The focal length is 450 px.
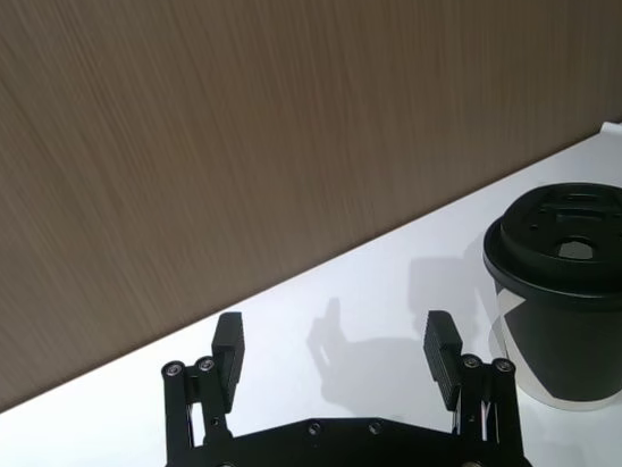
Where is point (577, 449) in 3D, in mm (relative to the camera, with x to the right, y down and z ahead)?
(137, 111, 225)

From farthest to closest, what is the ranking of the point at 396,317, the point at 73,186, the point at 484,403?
the point at 396,317 → the point at 73,186 → the point at 484,403

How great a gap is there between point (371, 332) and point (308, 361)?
5.2 cm

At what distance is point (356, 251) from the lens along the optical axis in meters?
0.43

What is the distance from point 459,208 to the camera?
455 mm

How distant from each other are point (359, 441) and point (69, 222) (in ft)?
0.91

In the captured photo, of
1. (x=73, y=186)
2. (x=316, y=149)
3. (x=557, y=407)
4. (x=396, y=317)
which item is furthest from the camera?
(x=316, y=149)

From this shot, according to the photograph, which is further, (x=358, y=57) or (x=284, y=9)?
(x=358, y=57)

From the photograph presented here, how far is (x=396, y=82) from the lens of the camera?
391 mm

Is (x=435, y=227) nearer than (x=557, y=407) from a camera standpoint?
No

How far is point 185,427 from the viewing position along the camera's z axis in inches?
5.46

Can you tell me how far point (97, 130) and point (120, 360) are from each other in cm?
18.5

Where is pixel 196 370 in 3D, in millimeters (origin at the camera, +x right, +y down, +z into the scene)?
(-40, 48, 156)

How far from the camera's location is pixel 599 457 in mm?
219

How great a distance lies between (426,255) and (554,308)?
20.2cm

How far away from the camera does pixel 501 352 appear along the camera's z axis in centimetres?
29.2

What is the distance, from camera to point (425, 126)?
0.42 m

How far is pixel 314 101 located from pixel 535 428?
0.27 m

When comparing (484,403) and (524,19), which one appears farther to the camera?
(524,19)

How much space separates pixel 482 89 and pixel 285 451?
0.42 meters

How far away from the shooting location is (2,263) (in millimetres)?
305

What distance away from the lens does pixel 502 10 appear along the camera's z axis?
411 mm

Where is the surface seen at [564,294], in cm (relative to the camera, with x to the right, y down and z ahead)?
(11.1, 2.7, 19.3)
